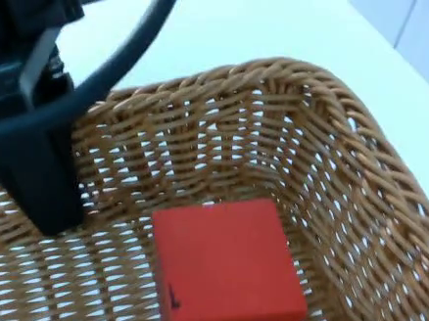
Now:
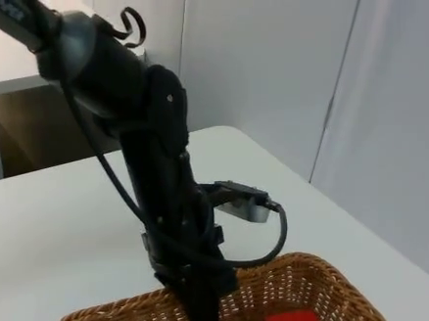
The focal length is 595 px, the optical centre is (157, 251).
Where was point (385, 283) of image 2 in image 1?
out of view
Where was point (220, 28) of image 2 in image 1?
out of view
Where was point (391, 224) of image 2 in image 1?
out of view
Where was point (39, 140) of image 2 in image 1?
out of view
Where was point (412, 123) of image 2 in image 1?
out of view
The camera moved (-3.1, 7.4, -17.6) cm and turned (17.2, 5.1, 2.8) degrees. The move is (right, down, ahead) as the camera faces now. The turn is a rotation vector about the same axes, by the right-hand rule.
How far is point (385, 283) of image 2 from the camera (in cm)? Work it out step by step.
Same point in image 1: out of view, so can't triangulate
Depth ≈ 79.6 cm
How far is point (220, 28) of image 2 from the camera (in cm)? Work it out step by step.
Same point in image 1: out of view, so can't triangulate
Depth ≈ 104.9 cm
